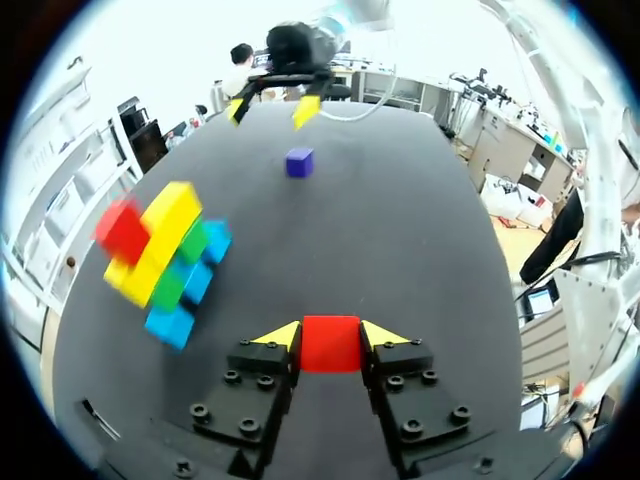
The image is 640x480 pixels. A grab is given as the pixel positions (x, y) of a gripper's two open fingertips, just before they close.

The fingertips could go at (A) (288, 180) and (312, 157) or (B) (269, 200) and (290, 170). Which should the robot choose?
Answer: A

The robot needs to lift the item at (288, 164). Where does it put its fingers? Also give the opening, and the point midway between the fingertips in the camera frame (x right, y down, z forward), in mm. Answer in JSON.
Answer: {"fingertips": [[284, 165], [317, 170]], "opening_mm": 53, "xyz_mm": [-42, -110, 285]}

